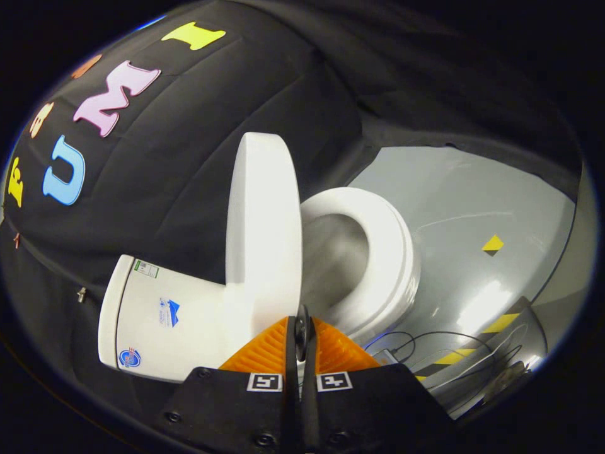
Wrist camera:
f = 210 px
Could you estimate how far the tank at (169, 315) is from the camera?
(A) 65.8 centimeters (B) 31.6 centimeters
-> B
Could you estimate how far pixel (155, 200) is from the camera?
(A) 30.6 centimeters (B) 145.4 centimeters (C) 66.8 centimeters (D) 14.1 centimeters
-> C
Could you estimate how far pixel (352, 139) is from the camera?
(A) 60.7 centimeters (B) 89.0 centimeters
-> B
